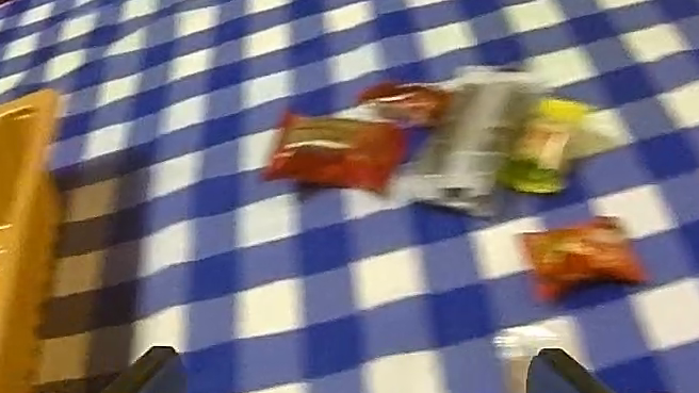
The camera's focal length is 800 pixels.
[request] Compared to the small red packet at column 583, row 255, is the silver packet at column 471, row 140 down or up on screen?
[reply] Up
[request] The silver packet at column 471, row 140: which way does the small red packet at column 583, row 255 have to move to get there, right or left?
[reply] Left
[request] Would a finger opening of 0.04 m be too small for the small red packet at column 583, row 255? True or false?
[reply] False
